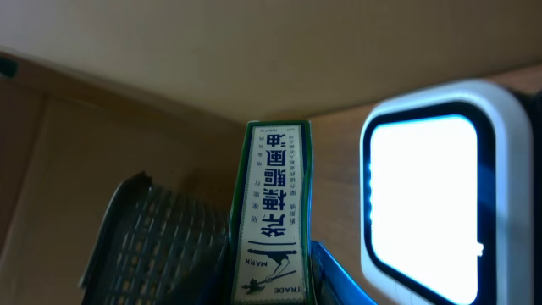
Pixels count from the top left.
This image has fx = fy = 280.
For the jaws to point directly at the small printed carton at [271, 220], the camera frame direction is up.
